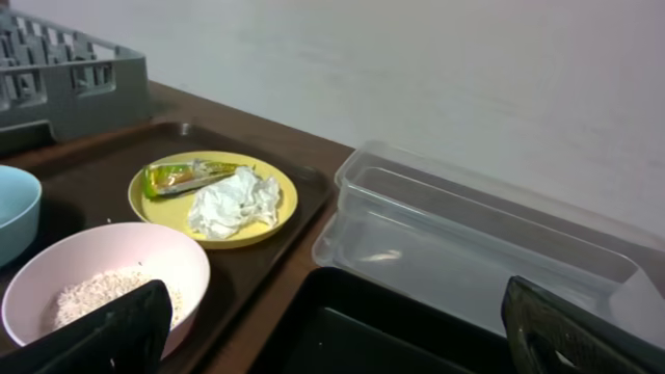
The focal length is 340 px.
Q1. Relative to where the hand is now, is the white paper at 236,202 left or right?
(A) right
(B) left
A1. B

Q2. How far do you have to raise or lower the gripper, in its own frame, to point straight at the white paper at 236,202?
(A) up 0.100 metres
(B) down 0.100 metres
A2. B

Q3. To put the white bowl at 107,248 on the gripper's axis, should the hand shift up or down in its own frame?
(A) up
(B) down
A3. B

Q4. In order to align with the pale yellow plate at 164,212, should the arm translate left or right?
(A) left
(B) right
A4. A

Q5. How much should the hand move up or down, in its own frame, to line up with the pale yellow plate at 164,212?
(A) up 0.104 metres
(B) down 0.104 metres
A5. B

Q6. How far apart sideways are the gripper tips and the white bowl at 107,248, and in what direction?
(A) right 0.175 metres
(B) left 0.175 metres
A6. B

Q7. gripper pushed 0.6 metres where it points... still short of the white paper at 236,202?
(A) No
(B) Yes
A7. A

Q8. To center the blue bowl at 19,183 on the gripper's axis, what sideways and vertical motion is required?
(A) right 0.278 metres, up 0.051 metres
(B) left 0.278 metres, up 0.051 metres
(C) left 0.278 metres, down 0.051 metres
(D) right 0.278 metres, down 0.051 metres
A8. C

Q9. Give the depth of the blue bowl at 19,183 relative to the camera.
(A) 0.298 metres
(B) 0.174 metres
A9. A

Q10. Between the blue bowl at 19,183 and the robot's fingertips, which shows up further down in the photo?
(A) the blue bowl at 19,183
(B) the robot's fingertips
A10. B

